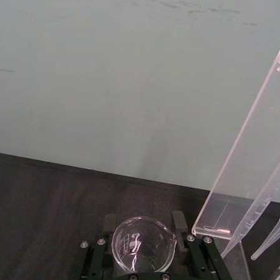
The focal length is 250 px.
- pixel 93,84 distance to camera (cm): 52.8
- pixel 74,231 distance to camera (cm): 22.8
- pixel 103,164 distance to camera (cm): 68.7
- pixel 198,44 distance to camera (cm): 45.6
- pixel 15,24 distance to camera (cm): 46.1
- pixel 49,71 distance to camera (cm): 51.6
